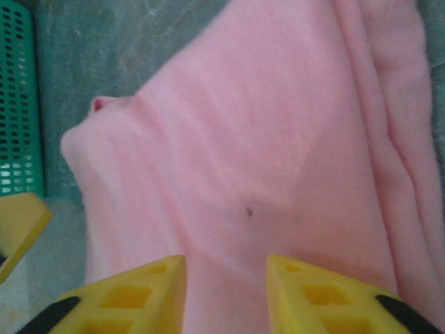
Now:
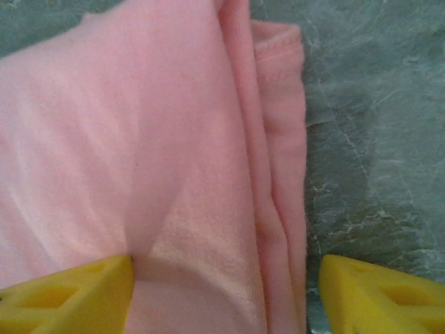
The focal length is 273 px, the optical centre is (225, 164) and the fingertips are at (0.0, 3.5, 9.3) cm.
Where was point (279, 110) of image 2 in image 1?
[391, 44]
